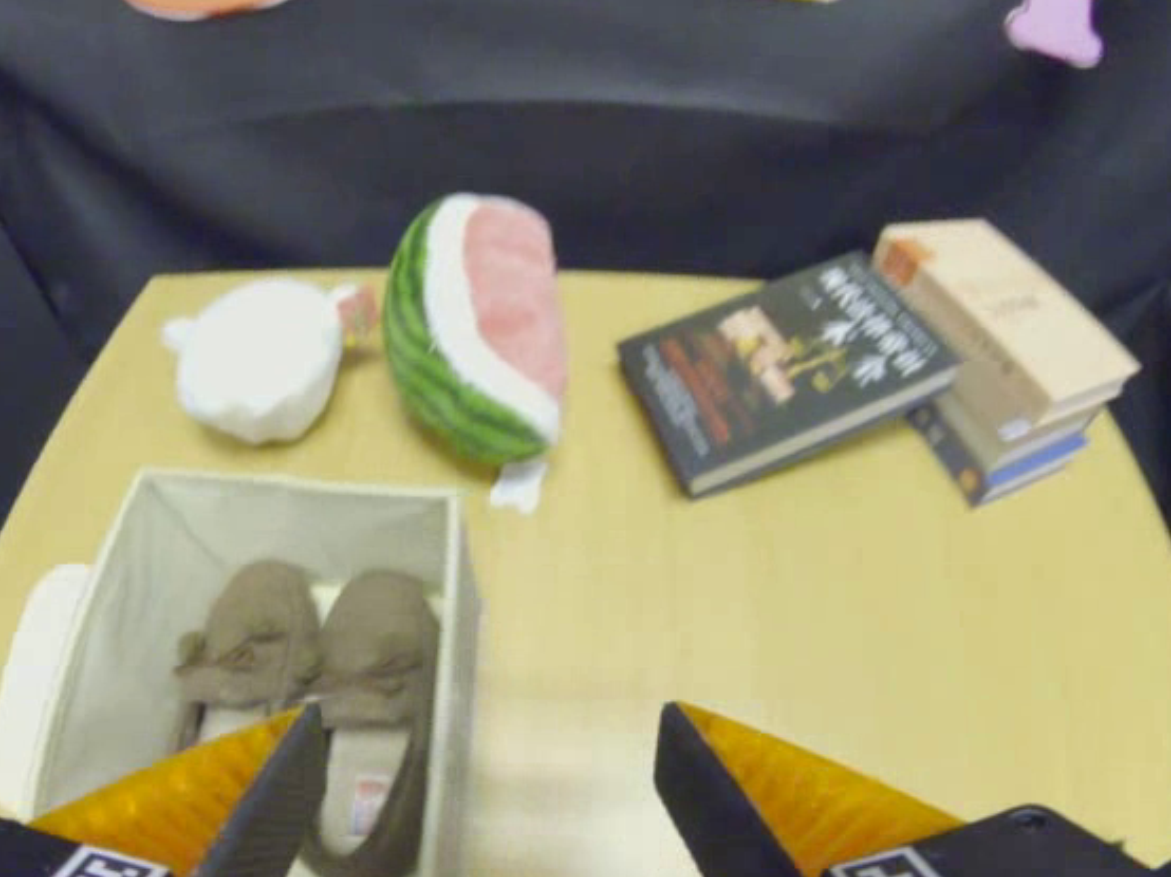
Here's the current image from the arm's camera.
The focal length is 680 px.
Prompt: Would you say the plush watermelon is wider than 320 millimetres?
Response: No

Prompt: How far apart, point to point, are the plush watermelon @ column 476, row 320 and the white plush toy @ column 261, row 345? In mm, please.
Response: 178

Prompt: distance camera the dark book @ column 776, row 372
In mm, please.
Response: 534

